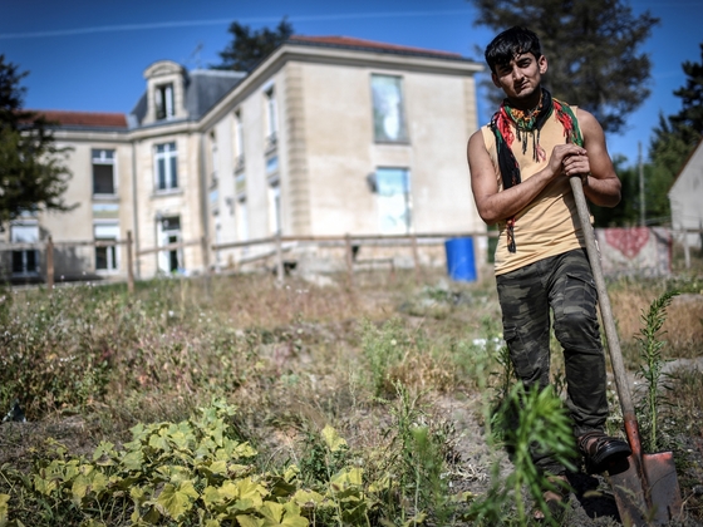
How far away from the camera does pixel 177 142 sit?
28.8 m

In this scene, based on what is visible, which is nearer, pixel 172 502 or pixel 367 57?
pixel 172 502

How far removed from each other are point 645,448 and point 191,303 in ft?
21.3

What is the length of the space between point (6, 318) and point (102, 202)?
25.8m

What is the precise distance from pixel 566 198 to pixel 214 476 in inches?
77.3

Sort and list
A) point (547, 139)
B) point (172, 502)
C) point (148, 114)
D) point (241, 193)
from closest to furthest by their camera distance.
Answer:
point (172, 502)
point (547, 139)
point (241, 193)
point (148, 114)

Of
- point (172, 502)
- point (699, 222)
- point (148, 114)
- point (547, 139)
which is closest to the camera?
point (172, 502)

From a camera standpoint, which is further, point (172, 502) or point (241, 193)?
point (241, 193)

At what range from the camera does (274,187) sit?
21.8 m

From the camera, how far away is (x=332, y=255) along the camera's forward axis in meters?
19.5

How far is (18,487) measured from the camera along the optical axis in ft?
9.83

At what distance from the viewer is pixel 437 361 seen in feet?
15.7

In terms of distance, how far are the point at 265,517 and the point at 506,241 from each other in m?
1.58

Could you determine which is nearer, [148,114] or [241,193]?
[241,193]

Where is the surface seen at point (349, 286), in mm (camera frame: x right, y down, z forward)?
(-35, 414, 11712)

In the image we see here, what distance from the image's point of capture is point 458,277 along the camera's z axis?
15.7m

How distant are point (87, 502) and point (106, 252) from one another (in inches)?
1126

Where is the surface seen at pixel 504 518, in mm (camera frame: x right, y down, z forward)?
(509, 854, 2200)

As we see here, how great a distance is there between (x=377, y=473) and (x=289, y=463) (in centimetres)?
47

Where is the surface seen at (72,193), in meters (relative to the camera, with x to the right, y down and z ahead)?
(-12.64, -3.15, 29.54)

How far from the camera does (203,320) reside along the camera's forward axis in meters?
6.78

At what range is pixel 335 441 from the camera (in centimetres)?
289

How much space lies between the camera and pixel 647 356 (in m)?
2.88
